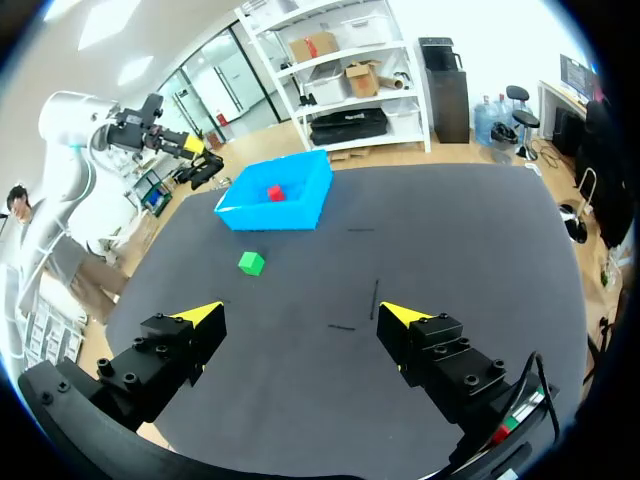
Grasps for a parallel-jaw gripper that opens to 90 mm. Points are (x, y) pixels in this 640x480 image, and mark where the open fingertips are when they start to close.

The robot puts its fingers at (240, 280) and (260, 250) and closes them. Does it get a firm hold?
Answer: Yes

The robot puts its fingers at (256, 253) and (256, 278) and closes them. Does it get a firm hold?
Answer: Yes

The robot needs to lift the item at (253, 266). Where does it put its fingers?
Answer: [[242, 281], [261, 250]]

